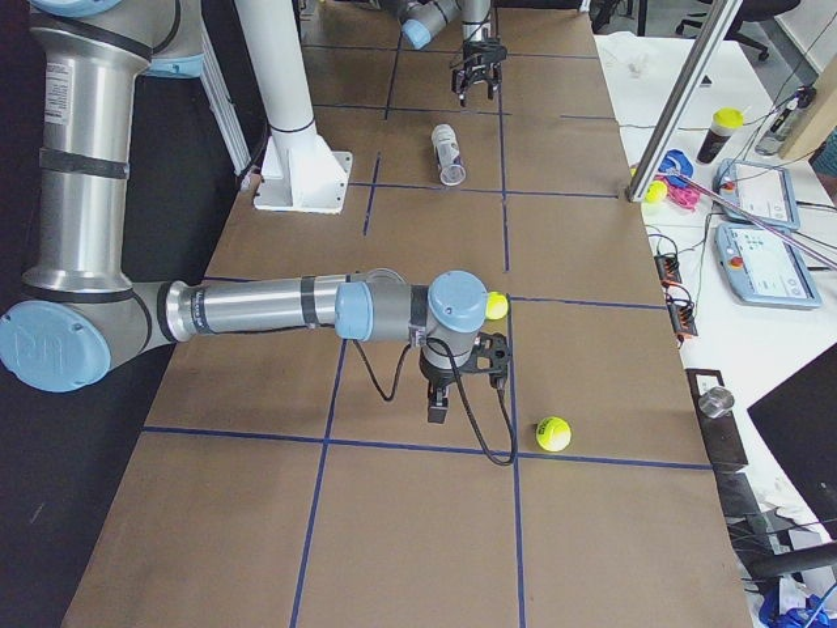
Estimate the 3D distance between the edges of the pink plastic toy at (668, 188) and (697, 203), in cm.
10.4
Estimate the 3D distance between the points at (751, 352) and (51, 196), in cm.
149.6
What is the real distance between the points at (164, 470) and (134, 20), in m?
0.82
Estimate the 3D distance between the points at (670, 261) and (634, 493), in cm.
70.7
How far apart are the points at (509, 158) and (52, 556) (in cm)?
151.7
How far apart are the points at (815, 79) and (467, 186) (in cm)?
121.6
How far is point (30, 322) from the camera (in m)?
0.55
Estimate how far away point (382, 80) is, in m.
1.81
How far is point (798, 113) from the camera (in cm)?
161.4
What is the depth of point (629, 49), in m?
2.15
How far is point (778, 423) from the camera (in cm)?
93.6
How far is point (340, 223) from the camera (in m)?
1.39
